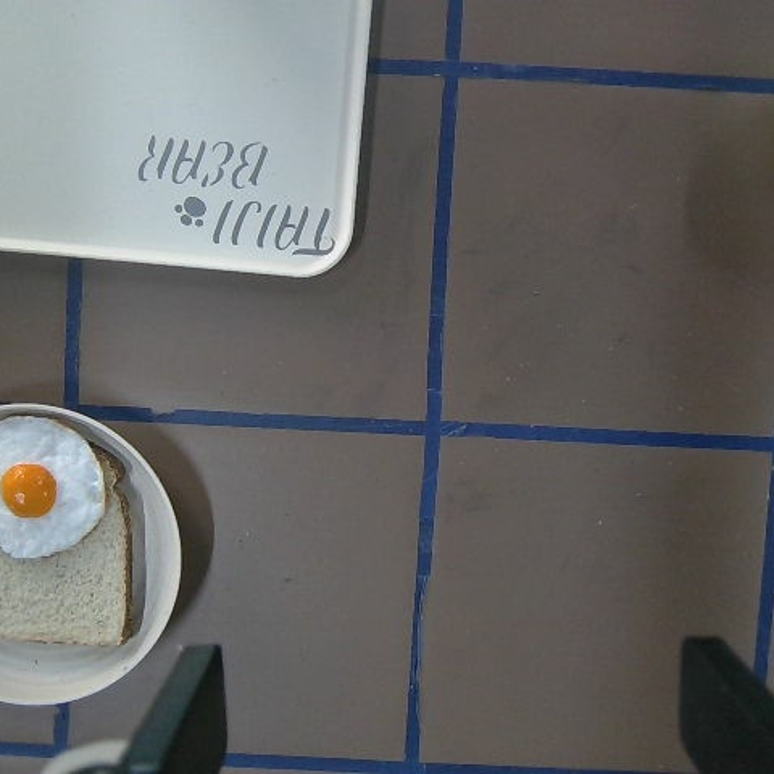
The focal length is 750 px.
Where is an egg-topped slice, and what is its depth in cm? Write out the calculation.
Pixel: (36, 491)
Edge pixels: (34, 418), (34, 557)
Span in pixels = 557 - 418 = 139 px
Physical span ≈ 9.1 cm
Distance from the camera = focal length * physical span / span in pixels = 750 * 9.1 / 139 = 49.1 cm
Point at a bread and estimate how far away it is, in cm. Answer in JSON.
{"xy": [68, 595], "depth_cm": 49.7}
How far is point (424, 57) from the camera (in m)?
0.50
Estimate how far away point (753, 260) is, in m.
0.51
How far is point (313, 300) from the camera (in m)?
0.50
